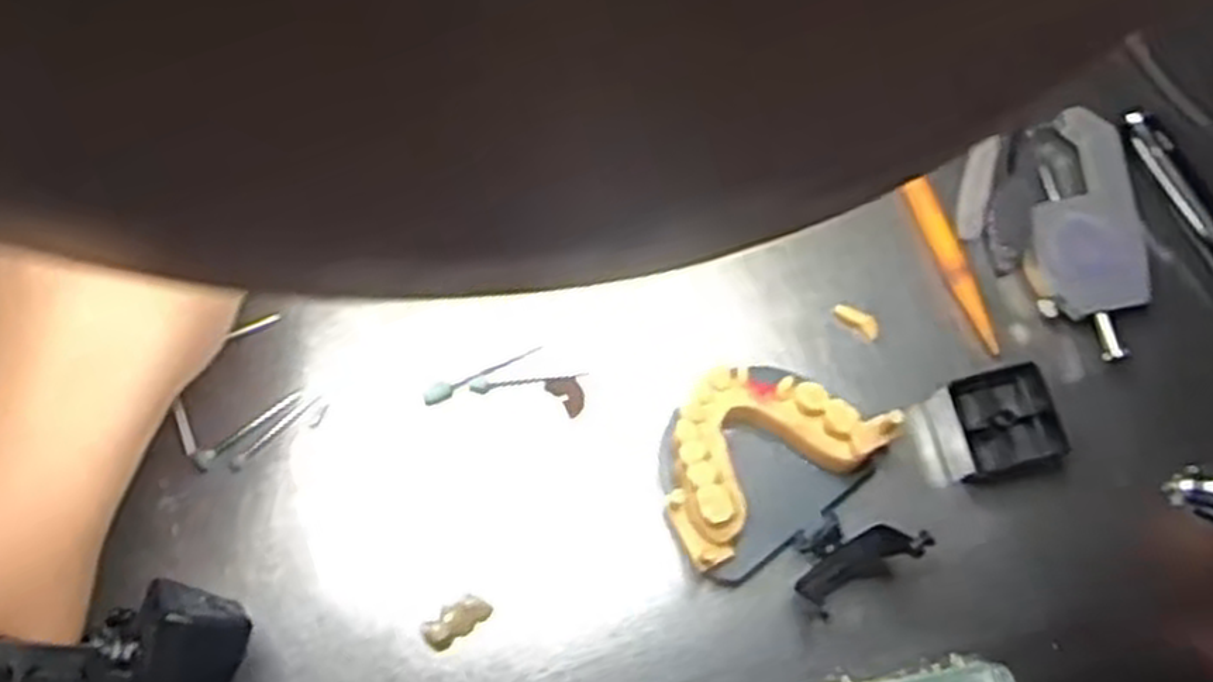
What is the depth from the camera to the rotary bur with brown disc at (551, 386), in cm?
37.6
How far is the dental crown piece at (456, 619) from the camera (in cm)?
35.4
